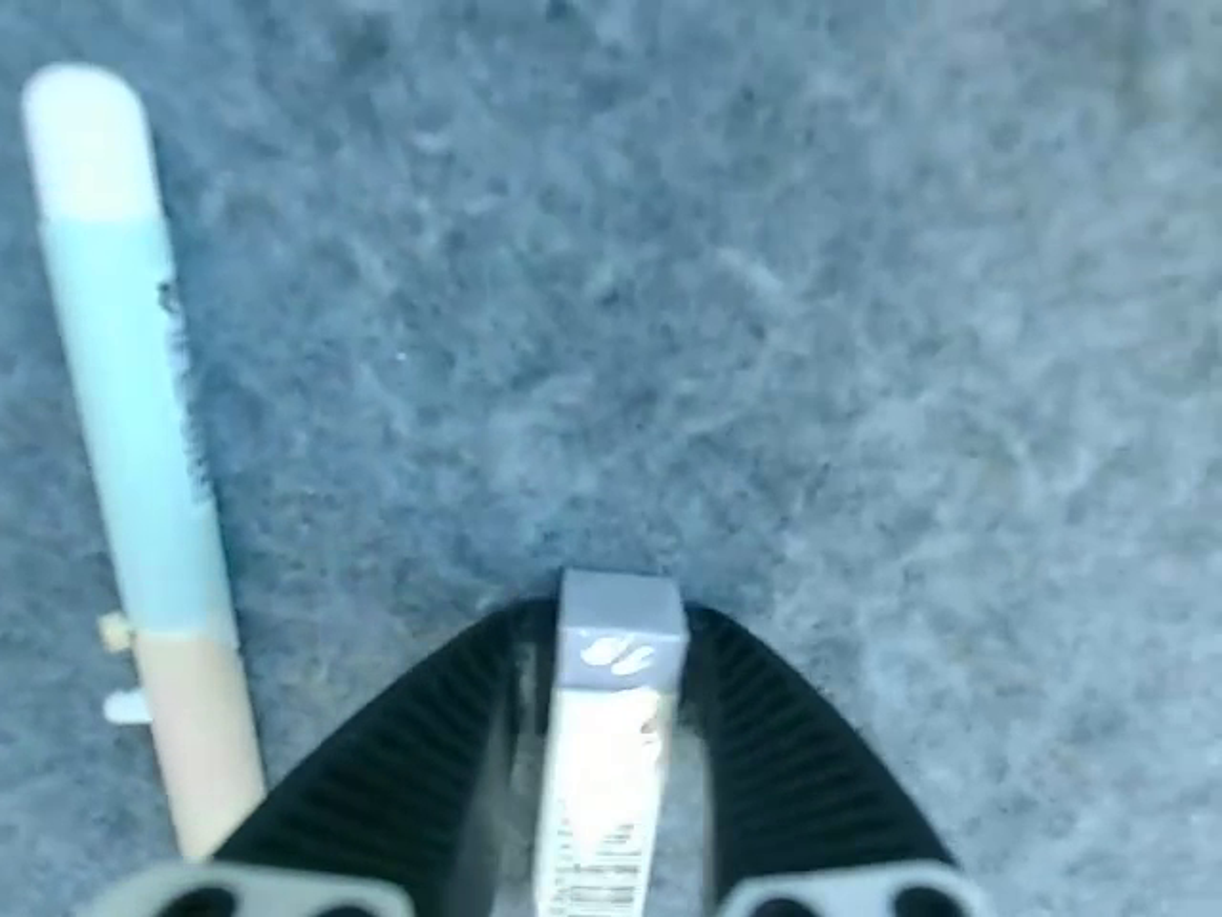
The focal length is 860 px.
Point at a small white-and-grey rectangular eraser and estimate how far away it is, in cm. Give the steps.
Location: (608, 763)
Edge pixels: (546, 741), (668, 754)
Apparent size = sqrt((668 - 546)^2 + (754 - 741)^2) = 123 px
Physical size: about 1.6 cm
Depth = focal length * physical size / apparent size = 860 * 1.6 / 123 = 11.2 cm
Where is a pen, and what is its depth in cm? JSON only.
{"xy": [144, 438], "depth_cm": 9.9}
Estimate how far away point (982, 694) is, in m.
0.122
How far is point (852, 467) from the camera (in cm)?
11.0
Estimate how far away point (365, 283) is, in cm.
10.2
